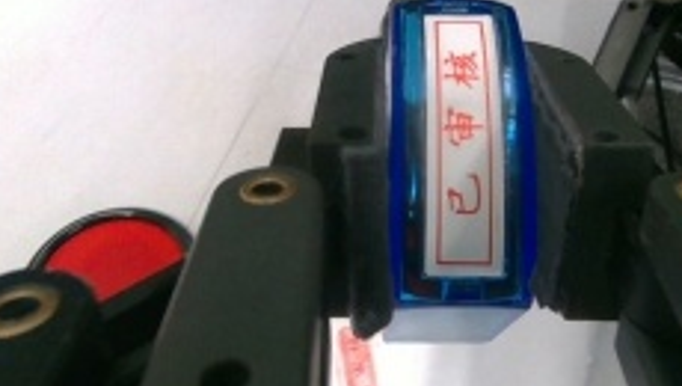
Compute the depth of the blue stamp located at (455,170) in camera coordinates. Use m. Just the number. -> 0.098
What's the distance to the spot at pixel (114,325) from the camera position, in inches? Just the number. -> 3.0
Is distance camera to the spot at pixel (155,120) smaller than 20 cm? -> No.
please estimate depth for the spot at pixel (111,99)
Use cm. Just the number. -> 34.3
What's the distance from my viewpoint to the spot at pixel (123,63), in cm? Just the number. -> 36.0
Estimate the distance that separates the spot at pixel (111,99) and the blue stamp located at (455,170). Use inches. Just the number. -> 11.1
